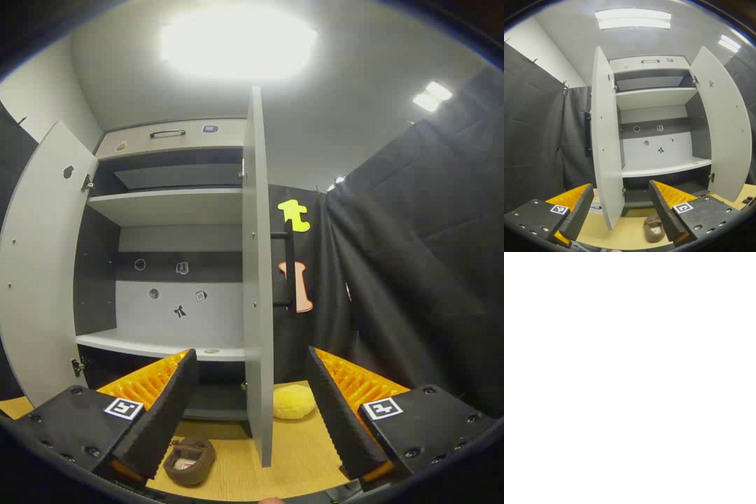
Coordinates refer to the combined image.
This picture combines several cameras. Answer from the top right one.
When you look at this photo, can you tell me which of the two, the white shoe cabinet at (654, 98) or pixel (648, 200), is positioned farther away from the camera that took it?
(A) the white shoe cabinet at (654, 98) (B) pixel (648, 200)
A
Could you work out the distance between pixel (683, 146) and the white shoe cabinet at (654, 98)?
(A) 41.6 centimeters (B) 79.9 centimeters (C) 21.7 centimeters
A
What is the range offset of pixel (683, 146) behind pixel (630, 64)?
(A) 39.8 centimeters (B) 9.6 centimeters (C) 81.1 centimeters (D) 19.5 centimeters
B
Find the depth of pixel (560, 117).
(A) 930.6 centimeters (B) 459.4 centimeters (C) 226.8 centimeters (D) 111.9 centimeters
D
